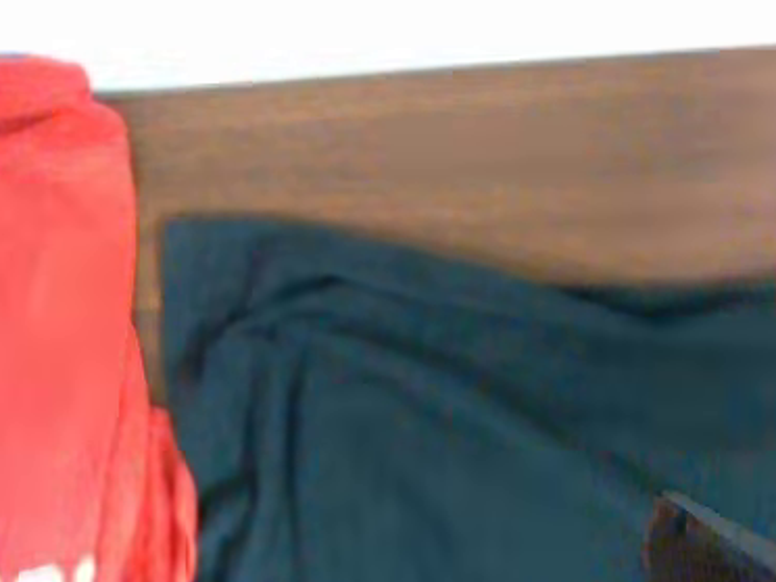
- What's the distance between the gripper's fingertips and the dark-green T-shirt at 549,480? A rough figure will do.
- Distance is 322 millimetres.
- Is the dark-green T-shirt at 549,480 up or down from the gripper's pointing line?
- It's down.
